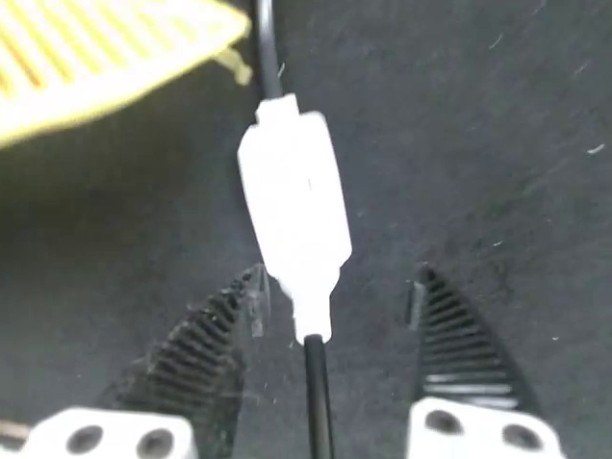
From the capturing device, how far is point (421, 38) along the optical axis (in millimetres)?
138

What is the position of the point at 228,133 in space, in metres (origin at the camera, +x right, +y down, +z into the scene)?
(-0.026, -0.033, 0.149)

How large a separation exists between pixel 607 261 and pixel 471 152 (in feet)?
0.25

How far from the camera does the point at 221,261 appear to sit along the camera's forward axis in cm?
16.9

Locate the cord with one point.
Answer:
[316, 403]

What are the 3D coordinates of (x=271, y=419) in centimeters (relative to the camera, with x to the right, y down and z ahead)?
(-1.6, 8.8, 20.4)

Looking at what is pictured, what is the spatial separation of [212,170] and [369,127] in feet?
0.19

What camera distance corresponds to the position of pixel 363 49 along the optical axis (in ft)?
0.46

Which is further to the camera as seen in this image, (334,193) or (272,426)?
(272,426)

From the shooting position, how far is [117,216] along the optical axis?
16.0 cm

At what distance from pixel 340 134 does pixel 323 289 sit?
5.5 cm

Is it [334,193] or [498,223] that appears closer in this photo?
[334,193]

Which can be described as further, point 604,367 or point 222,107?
point 604,367

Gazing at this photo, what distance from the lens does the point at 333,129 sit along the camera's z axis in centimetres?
14.9

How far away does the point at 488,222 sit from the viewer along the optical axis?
0.17 m

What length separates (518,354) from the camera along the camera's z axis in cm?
19.4

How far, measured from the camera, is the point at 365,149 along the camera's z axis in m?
0.15

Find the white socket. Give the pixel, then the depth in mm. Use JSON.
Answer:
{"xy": [294, 215], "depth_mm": 133}

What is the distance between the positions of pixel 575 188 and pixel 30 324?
219 mm
